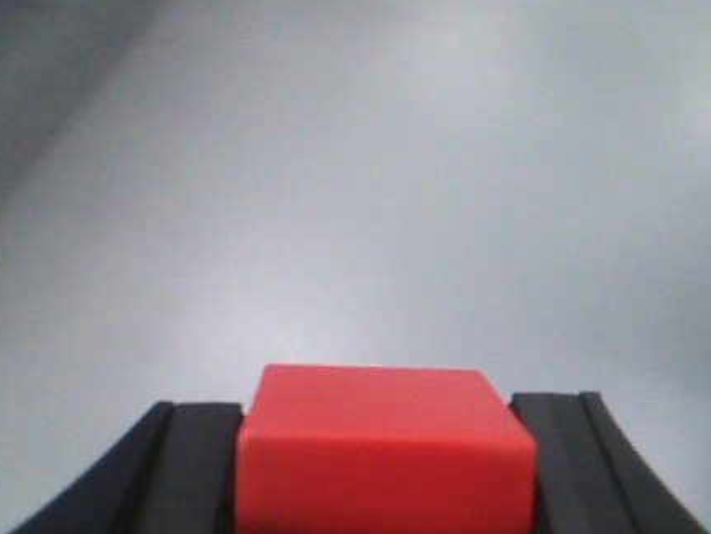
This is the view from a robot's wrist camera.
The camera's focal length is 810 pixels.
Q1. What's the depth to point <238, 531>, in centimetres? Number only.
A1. 9.7

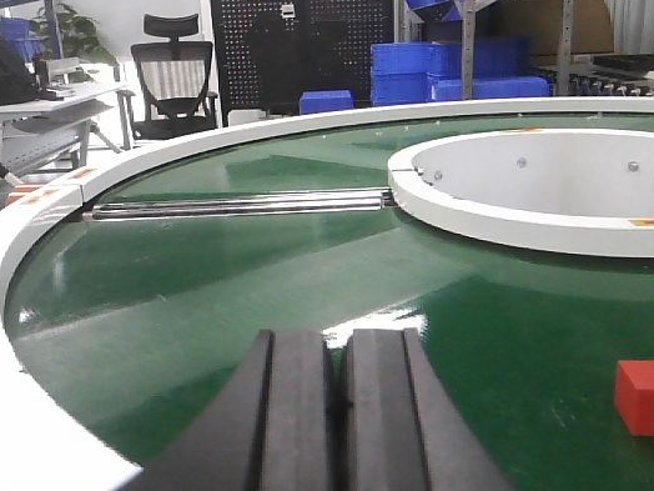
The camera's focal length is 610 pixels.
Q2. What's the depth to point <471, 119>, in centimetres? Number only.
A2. 166.6

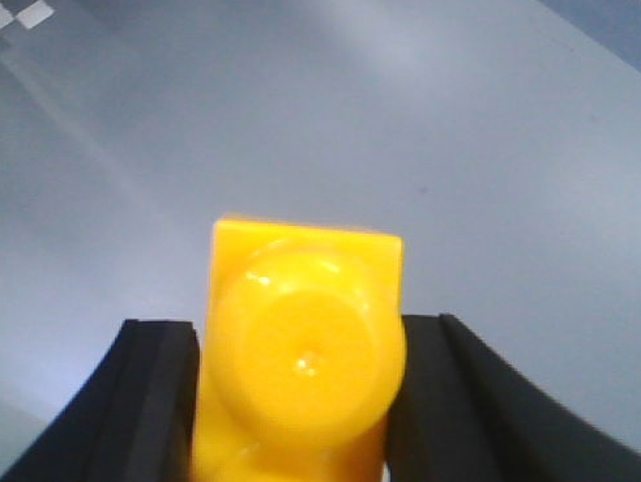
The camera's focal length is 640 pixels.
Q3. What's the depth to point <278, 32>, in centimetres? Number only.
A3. 134.0

